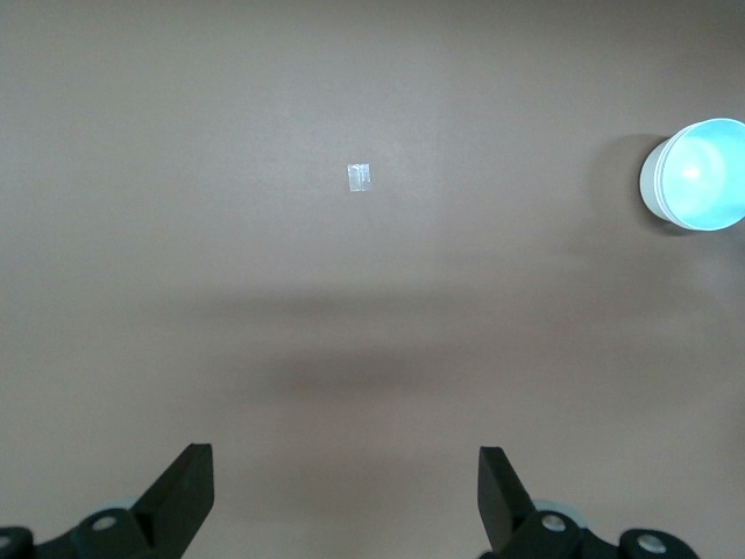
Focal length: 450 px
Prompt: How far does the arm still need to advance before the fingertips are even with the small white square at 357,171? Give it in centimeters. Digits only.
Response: 36.0

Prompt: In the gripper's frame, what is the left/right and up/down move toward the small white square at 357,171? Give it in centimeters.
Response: left by 1.1 / up by 15.8

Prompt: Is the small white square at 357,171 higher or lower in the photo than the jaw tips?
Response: higher

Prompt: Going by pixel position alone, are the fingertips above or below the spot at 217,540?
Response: above

